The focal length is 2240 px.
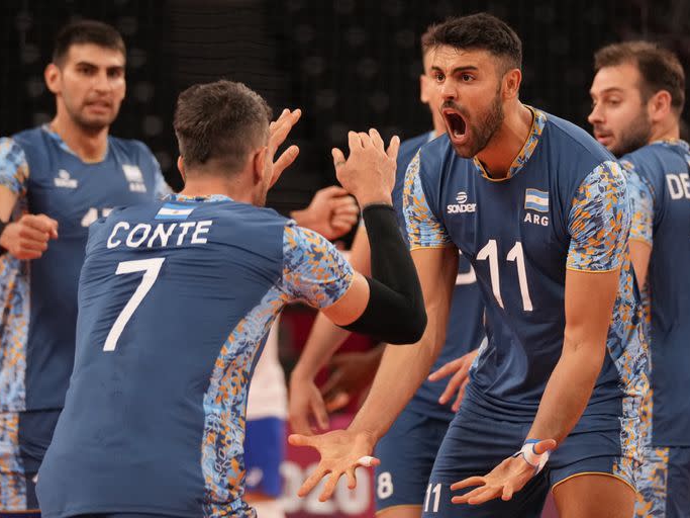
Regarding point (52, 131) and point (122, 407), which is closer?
point (122, 407)

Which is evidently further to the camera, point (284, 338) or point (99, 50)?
point (284, 338)

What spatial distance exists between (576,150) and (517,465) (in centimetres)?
115

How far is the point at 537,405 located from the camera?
24.8 feet

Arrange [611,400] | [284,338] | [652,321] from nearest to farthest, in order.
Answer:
[611,400] < [652,321] < [284,338]

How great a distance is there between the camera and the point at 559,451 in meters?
7.28

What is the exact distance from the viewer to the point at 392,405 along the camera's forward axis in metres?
7.40

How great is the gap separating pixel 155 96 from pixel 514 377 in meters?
16.7

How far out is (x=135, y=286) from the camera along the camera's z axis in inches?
235

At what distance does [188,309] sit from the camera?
5865 mm

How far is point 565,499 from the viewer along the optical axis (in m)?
7.16

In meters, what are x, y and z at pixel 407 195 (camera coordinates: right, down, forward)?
(0.22, -0.23, 8.03)

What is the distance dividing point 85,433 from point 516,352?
228cm

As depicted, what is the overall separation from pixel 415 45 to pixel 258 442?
13.1m

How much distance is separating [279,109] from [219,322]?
1804 cm

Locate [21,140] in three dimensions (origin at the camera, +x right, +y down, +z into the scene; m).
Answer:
(-1.45, -0.53, 10.05)

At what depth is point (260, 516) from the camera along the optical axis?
1265 centimetres

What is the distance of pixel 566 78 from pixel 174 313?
62.6 feet

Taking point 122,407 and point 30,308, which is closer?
point 122,407

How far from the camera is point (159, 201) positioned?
20.8 feet

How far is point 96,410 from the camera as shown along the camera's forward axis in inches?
230

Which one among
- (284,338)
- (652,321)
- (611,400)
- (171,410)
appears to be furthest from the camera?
(284,338)

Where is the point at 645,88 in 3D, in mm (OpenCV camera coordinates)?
(1295, -735, 9656)
